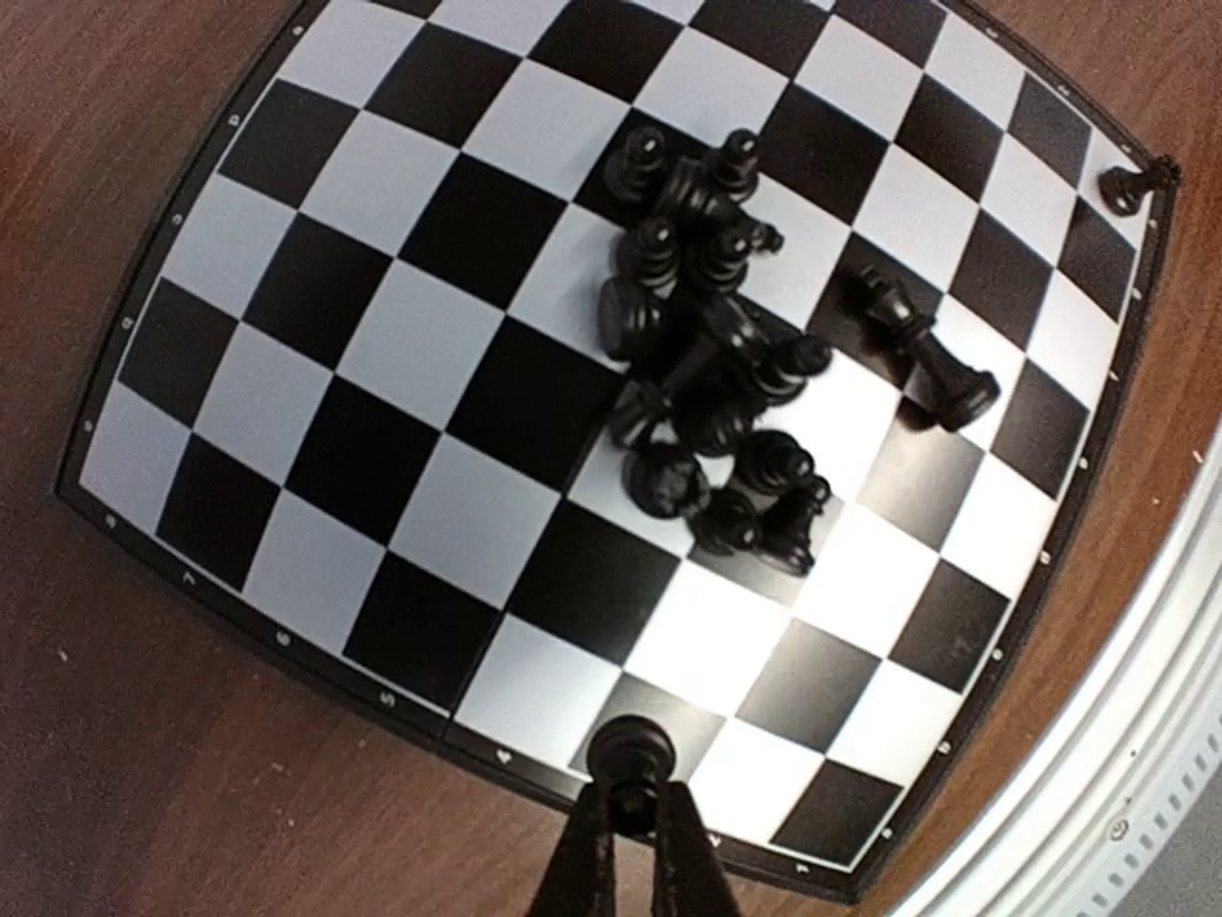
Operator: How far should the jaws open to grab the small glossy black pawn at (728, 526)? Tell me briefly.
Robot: The physical width of the small glossy black pawn at (728, 526) comes out to 1.5 cm.
